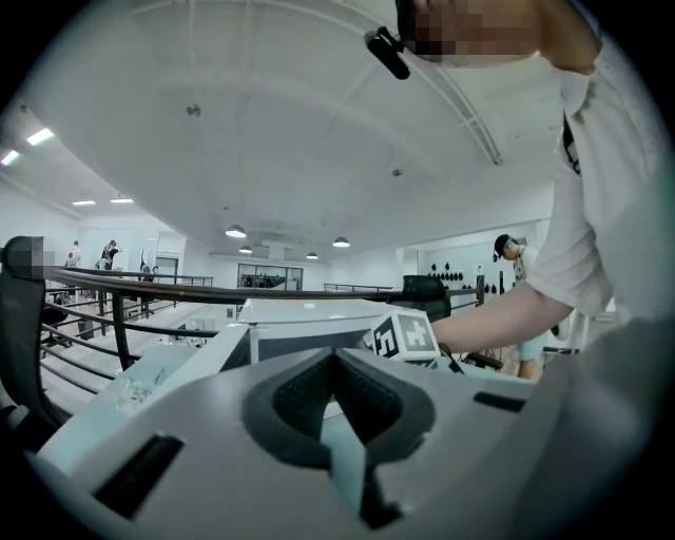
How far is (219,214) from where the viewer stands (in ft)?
13.610

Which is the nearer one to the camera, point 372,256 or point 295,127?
point 295,127

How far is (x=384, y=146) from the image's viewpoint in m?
2.421

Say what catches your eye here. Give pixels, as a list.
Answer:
- microwave (306,316)

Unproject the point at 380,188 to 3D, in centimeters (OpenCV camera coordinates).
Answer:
(108.6, -204.6, 367.4)

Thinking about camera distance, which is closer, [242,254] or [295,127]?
[295,127]

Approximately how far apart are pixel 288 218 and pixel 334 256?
2.533 meters

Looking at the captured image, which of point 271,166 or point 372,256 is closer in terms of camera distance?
point 271,166

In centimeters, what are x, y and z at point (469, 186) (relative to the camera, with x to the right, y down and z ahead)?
(272.0, -171.1, 247.5)

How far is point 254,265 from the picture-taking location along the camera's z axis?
593.9cm

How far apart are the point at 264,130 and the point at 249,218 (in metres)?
3.250

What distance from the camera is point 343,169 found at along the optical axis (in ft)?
10.180

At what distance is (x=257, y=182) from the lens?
330.2cm

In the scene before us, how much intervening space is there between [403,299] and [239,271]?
639.0 cm

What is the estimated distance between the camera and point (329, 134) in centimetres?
225.9

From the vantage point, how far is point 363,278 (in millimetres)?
5688

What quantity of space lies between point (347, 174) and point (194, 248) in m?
5.042

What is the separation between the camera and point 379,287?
5.127 meters
